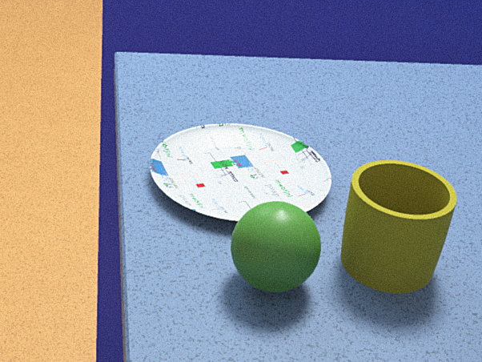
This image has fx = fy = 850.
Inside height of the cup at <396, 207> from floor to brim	5.5 cm
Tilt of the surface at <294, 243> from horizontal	50°
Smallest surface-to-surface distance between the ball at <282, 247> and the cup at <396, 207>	2.3 cm
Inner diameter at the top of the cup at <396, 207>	5.9 cm
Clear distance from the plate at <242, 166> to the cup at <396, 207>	3.3 cm
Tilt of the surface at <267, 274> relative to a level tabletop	89°
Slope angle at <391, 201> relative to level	88°
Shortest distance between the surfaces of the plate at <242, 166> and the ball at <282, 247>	2.5 cm
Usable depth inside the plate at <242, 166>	0.8 cm
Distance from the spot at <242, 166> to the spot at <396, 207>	13.1 cm
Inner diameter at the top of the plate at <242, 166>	13.1 cm
